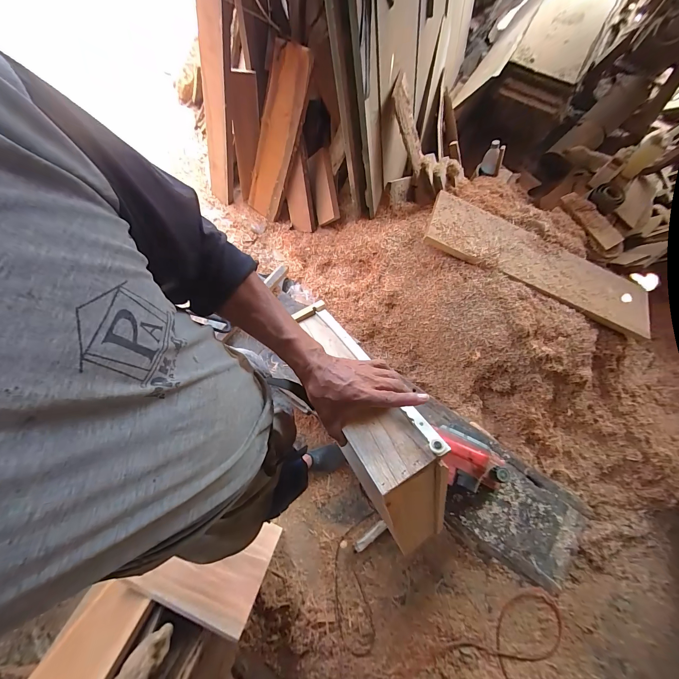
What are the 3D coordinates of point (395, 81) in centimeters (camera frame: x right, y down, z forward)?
(20.0, -92.5, 104.6)

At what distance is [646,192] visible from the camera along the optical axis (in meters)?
1.720

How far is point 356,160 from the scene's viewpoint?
3.942ft

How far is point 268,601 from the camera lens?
3.690ft

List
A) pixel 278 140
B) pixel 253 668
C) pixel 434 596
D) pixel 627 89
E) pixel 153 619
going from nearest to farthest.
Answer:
1. pixel 153 619
2. pixel 253 668
3. pixel 434 596
4. pixel 278 140
5. pixel 627 89

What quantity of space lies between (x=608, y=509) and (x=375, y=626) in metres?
1.137

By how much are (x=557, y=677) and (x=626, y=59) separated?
3.036 metres

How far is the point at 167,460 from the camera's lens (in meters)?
0.237

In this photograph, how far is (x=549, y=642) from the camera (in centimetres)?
120.2

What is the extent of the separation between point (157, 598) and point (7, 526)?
0.969 meters

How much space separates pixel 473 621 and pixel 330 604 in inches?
23.66

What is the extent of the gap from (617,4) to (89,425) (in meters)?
3.013

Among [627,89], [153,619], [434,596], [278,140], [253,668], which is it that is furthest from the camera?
[627,89]

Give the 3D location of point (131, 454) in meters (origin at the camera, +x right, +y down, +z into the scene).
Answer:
(-0.149, 0.083, 0.208)

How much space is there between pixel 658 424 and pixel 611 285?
69.1 cm

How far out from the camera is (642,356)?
4.831 ft

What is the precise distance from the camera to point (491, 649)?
1176mm

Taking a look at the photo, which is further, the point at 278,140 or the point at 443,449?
the point at 278,140

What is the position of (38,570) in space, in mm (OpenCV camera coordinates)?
(-177, 136, 171)

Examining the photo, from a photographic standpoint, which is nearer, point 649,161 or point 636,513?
point 636,513

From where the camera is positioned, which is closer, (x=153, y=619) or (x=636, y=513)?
(x=153, y=619)

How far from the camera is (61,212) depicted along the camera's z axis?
0.173m

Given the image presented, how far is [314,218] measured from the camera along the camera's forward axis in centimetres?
158.2
